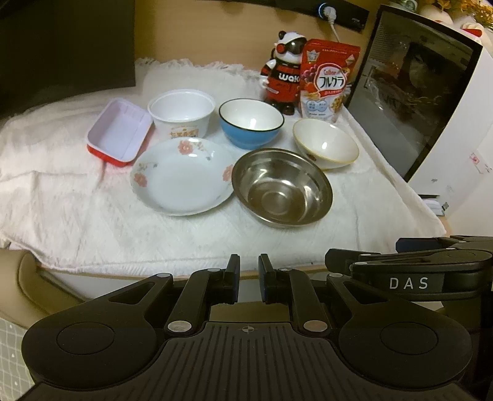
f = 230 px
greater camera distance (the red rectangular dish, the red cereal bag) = The red cereal bag
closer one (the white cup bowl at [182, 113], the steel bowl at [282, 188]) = The steel bowl
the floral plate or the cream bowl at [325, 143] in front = The floral plate
